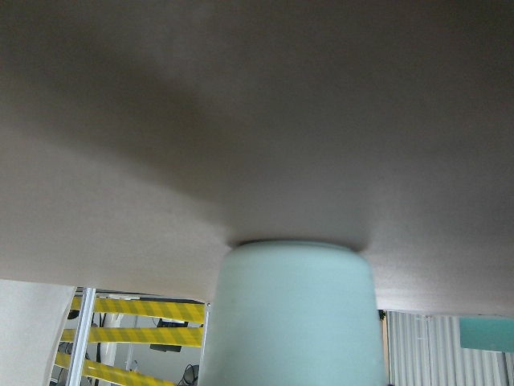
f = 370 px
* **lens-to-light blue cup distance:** 10.4cm
